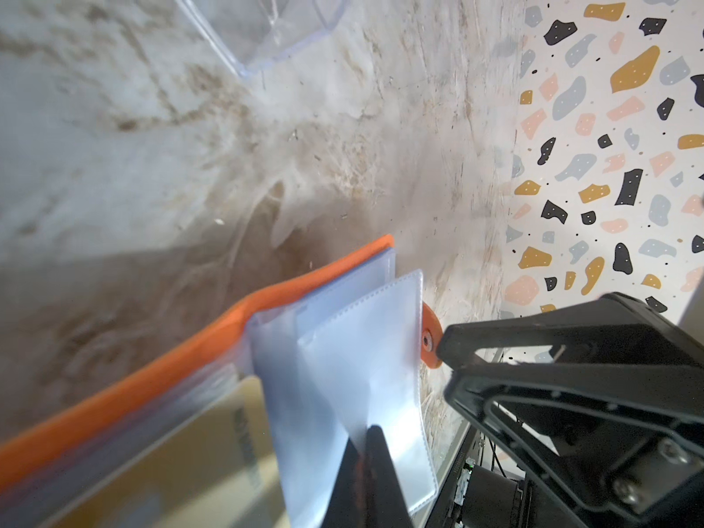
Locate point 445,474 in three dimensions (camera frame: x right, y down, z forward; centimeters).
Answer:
(10.5, 22.0, 31.6)

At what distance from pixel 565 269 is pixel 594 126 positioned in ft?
0.747

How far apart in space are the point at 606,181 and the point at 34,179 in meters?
0.656

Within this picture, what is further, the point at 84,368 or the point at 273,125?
the point at 273,125

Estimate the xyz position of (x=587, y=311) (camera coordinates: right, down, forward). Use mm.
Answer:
(100, 19, 121)

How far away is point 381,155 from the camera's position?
0.513ft

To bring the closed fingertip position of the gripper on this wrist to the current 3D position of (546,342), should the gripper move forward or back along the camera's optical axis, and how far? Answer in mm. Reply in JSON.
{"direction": "forward", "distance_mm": 22}

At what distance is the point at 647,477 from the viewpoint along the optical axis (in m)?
0.090

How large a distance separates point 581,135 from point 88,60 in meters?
0.636

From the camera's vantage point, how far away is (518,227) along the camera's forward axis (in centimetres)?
55.8

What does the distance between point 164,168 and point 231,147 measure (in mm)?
20

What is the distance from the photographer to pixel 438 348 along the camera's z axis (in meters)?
0.119

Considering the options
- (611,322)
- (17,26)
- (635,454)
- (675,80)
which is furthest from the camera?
(675,80)

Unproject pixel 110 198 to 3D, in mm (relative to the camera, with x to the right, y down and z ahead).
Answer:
(-53, -13, 68)

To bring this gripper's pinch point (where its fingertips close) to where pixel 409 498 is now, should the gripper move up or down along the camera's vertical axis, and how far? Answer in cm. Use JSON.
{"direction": "down", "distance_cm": 3.6}

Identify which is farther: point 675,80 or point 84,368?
point 675,80

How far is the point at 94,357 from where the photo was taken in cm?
6.8

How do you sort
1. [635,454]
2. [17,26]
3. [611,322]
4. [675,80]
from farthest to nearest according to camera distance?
1. [675,80]
2. [611,322]
3. [635,454]
4. [17,26]

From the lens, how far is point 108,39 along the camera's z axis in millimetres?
67

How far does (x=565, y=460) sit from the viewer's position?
0.105 m

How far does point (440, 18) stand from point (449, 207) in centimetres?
12.1

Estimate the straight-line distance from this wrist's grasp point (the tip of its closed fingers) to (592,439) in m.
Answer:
0.087

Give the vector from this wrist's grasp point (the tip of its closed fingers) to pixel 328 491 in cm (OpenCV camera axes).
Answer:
(-1.1, 1.7, 0.6)

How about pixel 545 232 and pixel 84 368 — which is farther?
pixel 545 232

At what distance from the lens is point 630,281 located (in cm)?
48.5

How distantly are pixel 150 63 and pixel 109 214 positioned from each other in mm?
34

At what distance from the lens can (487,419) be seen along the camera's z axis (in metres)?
0.102
